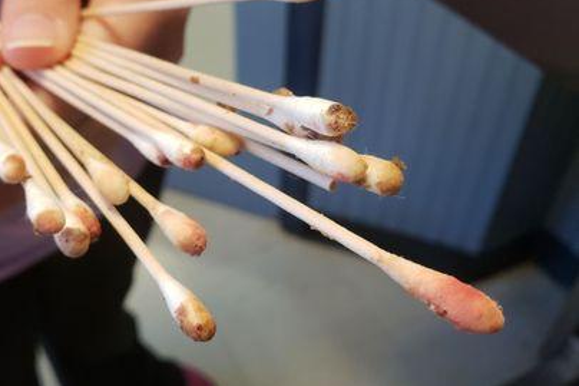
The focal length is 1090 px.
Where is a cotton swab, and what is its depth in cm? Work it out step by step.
Position in the image: (394, 266)
Endpoints: (205, 154), (500, 326)
Size in pixels = √((500 - 205)² + (326 - 154)²) = 341 px
True size ≈ 5.9 cm
Distance = focal length · true size / size in pixels = 1090 · 5.9 / 341 = 18.9 cm
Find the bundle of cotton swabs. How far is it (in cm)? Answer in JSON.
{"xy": [188, 141], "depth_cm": 22.1}
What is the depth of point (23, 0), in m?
0.276
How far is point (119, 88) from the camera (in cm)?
24.8
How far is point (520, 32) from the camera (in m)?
0.262
